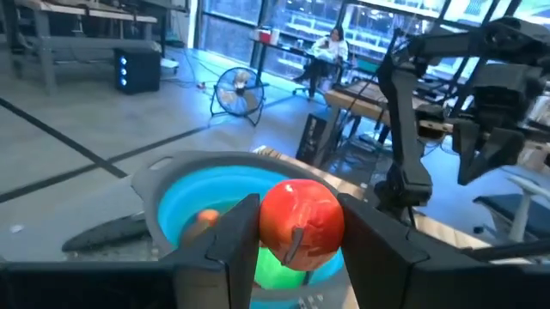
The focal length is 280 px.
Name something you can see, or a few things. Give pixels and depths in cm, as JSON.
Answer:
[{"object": "small red-orange fruit", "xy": [301, 218], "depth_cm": 8.5}]

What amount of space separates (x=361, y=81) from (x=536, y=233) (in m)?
1.534

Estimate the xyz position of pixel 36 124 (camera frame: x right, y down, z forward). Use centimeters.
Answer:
(-193.3, -26.7, 221.3)

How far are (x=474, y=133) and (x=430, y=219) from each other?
43.4 centimetres

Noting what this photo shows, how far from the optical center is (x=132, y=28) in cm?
320.0

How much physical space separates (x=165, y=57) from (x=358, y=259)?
477.6 cm

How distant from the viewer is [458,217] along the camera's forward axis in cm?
231.9

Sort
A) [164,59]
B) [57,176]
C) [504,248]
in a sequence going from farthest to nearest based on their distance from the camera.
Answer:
[164,59] > [57,176] > [504,248]

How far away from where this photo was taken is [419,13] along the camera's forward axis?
12.010ft

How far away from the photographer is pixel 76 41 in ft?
8.843

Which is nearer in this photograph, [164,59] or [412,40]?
[412,40]

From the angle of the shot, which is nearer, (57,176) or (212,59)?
(57,176)

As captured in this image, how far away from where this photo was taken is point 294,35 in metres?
4.033

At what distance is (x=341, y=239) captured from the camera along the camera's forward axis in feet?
0.307

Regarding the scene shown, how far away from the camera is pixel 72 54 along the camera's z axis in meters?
2.899

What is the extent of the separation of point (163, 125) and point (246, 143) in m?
0.810

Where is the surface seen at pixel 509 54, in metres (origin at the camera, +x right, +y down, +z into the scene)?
(0.315, -0.139, 0.373)

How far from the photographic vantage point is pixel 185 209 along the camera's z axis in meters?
0.291
